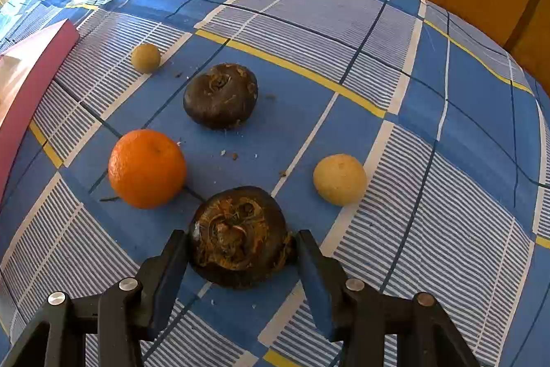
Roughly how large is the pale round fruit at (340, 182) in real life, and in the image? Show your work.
Physical size ≈ 2.6 cm
Endpoints: (332, 154), (347, 205)
Size in pixels = sqrt((347 - 332)^2 + (205 - 154)^2) = 53 px
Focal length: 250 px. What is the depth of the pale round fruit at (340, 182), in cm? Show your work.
Distance from the camera = focal length * physical size / size in pixels = 250 * 2.6 / 53 = 12.3 cm
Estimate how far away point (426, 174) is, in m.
0.124
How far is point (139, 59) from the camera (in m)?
0.169
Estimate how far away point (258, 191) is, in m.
0.115
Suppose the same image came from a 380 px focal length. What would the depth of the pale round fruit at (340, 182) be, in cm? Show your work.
Distance from the camera = focal length * physical size / size in pixels = 380 * 2.6 / 53 = 18.6 cm
